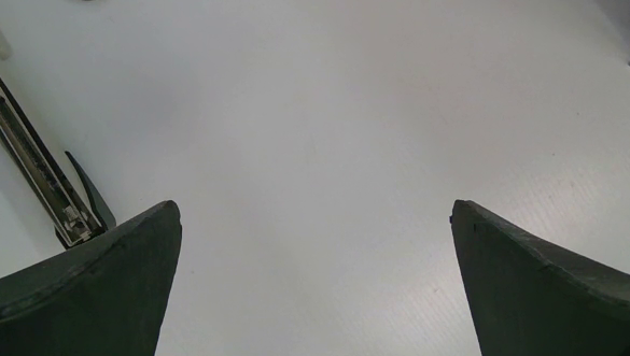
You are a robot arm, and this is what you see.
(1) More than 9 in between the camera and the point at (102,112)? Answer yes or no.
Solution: yes
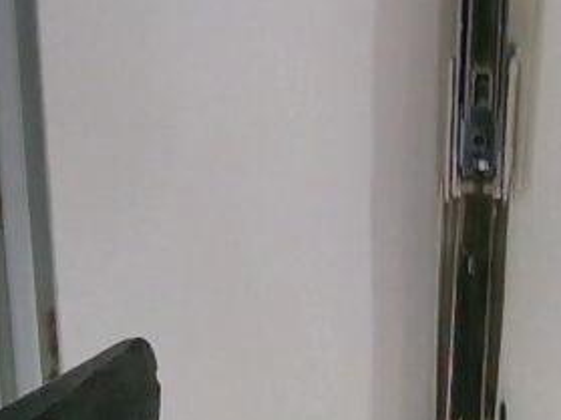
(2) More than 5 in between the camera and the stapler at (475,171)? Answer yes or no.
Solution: yes
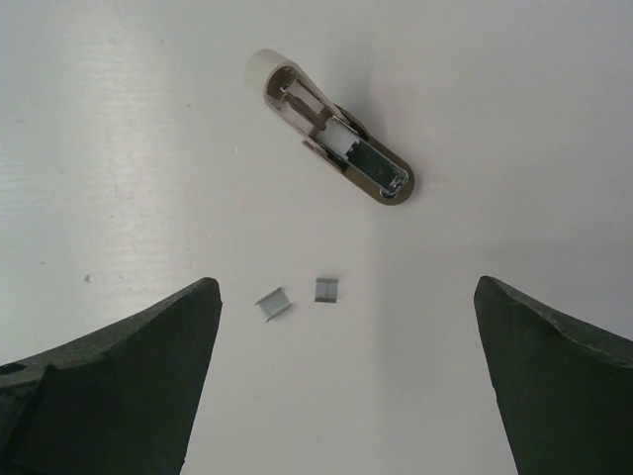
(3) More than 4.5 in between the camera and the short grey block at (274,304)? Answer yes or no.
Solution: yes
